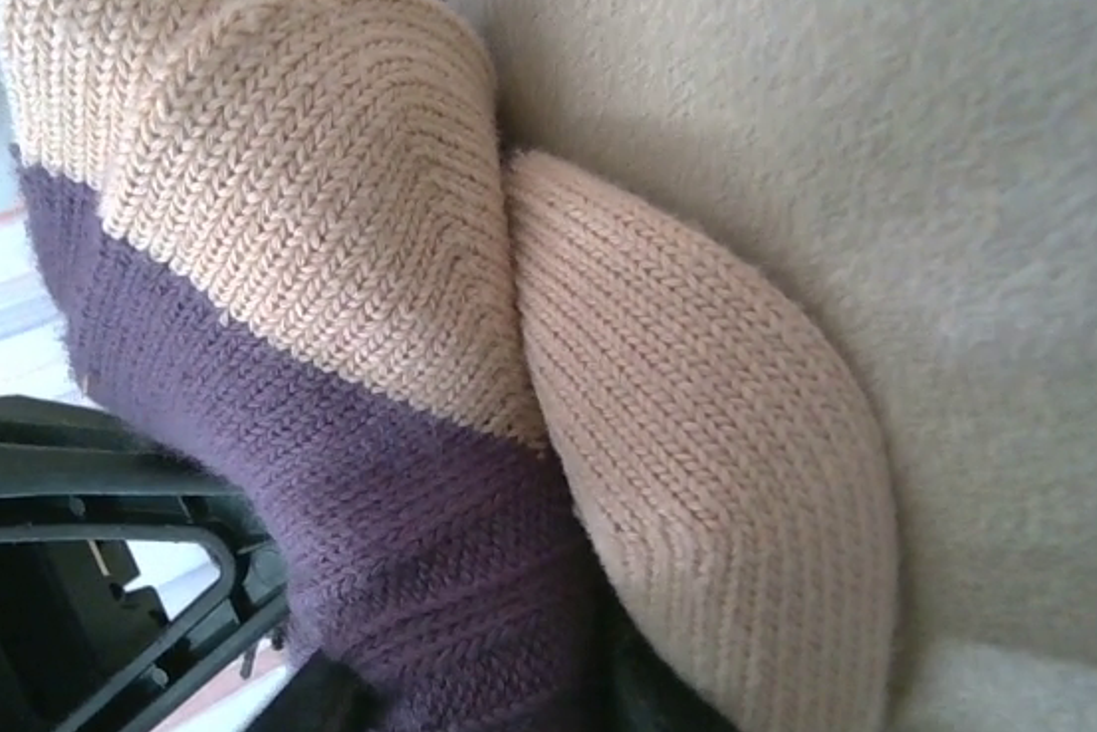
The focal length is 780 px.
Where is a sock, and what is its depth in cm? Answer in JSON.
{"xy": [715, 431], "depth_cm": 6.0}
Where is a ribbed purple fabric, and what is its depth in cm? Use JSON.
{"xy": [427, 534], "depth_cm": 6.9}
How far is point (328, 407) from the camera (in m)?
0.068
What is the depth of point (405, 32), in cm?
6.6
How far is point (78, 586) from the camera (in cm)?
12.8
